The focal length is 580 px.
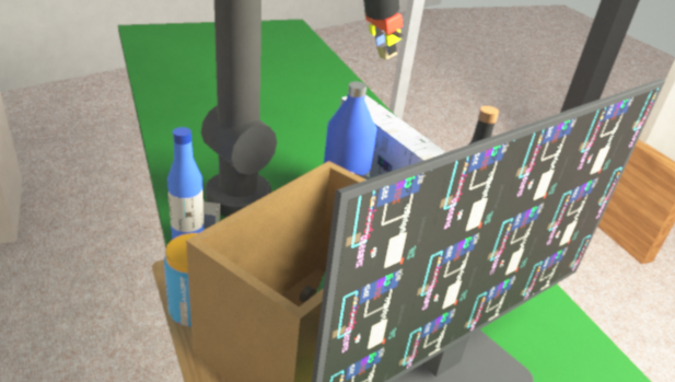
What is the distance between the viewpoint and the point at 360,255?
22.16 inches

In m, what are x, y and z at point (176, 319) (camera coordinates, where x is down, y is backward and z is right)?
(0.205, -0.907, -0.257)

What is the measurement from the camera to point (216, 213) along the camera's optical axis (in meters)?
1.11

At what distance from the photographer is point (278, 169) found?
1344 millimetres

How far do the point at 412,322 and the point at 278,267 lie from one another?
1.007 feet

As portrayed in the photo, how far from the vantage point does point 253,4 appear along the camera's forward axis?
97.4 cm

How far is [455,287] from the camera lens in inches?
28.84

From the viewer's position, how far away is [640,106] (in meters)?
0.80

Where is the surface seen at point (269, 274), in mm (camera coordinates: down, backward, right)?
(135, -934, -110)

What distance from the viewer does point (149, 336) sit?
2073 millimetres

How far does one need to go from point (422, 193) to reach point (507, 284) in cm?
32.7

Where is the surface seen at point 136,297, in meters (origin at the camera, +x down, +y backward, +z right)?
(0.418, -2.230, -0.792)

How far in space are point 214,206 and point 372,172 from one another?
1.039 feet

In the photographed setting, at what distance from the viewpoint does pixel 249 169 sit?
1124 millimetres

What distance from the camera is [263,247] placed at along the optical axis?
2.906 feet
